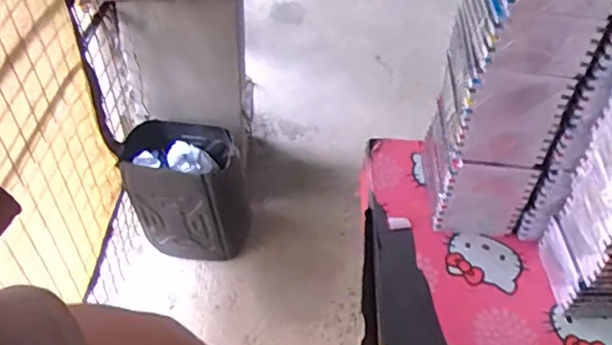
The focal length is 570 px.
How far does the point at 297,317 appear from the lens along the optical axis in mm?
1590

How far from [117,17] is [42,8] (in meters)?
0.372

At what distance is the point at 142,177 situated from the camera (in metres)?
1.512

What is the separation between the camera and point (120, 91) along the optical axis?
5.210 feet

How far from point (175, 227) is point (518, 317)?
1173mm

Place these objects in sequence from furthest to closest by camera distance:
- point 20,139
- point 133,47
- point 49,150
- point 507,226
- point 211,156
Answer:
1. point 211,156
2. point 133,47
3. point 49,150
4. point 20,139
5. point 507,226

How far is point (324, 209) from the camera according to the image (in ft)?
6.099

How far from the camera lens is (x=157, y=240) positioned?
5.433ft

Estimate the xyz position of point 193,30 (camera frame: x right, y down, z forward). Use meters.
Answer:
(-0.286, -0.362, 1.454)

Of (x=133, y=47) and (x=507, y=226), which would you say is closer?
(x=507, y=226)

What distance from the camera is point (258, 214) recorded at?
1812 mm

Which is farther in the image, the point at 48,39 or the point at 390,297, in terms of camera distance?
the point at 48,39

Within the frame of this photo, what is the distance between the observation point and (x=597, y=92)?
1.663 feet

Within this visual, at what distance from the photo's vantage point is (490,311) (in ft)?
1.928

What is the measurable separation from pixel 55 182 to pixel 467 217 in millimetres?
902

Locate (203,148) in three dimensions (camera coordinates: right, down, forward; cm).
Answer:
(-30.1, -7.1, 167.4)

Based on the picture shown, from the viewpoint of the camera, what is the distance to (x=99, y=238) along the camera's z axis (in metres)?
1.440

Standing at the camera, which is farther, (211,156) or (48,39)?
(211,156)

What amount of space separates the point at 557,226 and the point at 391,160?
0.218 metres

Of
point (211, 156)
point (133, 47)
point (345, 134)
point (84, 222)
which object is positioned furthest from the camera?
point (345, 134)

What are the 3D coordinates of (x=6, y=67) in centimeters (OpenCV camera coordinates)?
(-51.2, -18.0, 97.5)

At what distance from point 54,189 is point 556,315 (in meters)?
1.003

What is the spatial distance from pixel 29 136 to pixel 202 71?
1.777 feet
